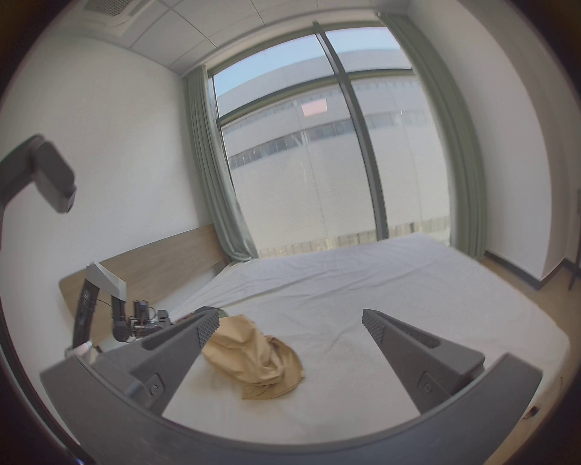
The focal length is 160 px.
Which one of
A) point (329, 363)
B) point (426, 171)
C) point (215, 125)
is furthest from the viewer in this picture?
point (215, 125)

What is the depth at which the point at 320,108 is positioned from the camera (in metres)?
1.295

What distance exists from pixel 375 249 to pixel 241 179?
146.8cm

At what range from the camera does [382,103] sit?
106.7cm

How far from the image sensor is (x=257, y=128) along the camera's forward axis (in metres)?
1.464

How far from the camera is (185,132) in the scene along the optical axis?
4.512ft

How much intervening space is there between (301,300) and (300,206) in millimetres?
994

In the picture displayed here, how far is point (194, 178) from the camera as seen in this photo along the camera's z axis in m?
1.489

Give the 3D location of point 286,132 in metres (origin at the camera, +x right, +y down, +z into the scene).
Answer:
(-0.039, -1.008, 1.419)

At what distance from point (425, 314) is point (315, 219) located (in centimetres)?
123.6

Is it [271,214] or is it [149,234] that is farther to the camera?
[271,214]

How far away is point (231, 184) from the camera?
1.522 metres

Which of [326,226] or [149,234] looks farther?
[326,226]

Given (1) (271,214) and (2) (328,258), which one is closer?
(2) (328,258)

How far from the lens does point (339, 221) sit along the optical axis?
59.19 inches

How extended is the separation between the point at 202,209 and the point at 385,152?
1.877 m

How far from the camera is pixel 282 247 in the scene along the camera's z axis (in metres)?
1.678

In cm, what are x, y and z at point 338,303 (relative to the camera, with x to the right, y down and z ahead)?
(22.3, 32.6, 66.8)

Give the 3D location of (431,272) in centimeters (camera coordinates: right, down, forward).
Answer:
(74.2, 20.5, 63.3)

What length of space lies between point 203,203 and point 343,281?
1556mm

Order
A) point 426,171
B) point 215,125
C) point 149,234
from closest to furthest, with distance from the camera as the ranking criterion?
point 149,234, point 426,171, point 215,125

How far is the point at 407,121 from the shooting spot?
104.1 cm

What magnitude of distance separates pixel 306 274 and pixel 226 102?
6.895 ft
